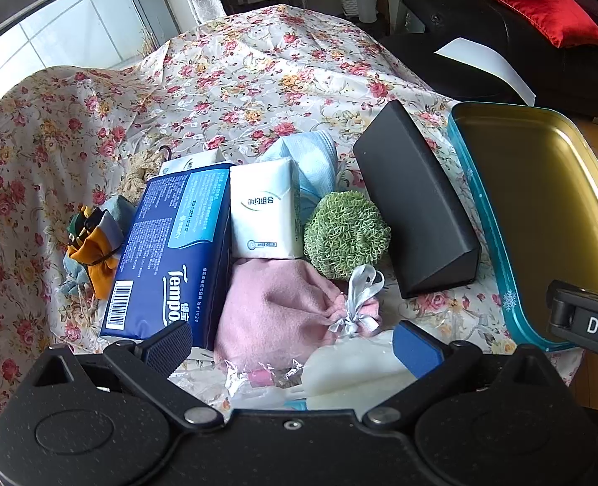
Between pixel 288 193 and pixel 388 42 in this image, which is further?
pixel 388 42

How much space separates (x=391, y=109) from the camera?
0.816ft

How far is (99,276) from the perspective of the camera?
8.81 inches

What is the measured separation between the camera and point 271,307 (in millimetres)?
180

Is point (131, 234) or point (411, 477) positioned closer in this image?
point (411, 477)

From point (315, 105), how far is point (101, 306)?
333mm

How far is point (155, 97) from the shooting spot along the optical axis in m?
0.45

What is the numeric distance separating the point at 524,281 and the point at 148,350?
28.1 cm

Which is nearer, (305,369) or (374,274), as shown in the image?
(305,369)

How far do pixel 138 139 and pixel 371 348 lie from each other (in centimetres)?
40.1

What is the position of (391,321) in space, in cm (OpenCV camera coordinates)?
(6.7, 5.6, 21.5)

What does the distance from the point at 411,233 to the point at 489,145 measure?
0.20 meters

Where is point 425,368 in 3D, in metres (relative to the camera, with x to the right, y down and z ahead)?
(0.045, 0.044, 0.098)

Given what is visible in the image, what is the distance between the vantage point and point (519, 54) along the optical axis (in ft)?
2.05

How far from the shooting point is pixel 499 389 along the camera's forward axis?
0.196ft

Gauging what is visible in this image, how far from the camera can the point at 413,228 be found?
0.21 meters

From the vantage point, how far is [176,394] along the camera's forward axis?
0.07 m
